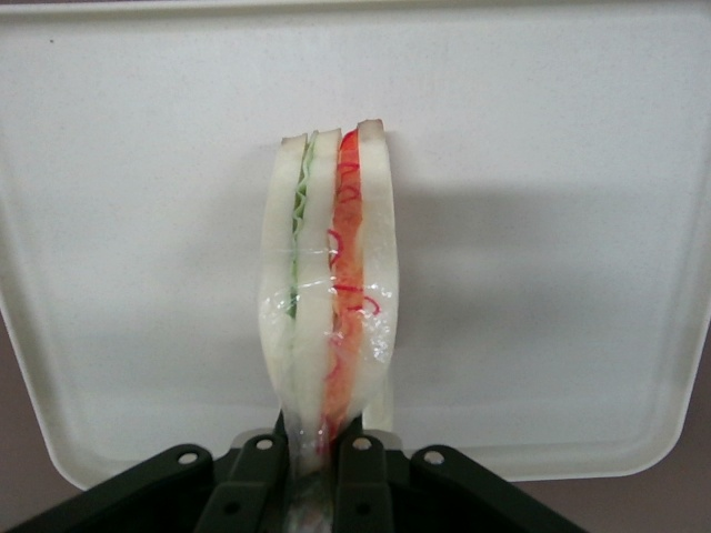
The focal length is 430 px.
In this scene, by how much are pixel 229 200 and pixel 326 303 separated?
10.2cm

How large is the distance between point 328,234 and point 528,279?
130 mm

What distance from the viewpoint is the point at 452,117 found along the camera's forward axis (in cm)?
20.7

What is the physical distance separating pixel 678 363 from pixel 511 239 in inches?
5.16

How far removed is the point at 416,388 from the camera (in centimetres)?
25.6

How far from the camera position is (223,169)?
0.213 meters

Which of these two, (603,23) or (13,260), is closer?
(603,23)

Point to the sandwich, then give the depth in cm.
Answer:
(329, 332), 14.2 cm

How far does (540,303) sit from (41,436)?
1.016 ft

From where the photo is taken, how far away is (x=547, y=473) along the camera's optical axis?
0.275 meters

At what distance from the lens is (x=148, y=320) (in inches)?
9.42

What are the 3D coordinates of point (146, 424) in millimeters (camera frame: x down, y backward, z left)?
(93, -262, 130)

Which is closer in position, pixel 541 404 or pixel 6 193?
pixel 6 193

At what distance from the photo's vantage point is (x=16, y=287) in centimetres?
22.8

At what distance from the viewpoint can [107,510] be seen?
0.298 feet

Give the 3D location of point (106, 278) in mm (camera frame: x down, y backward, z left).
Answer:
(3, -231, 136)

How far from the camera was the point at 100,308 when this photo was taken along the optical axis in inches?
9.31

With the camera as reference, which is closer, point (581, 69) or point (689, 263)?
point (581, 69)
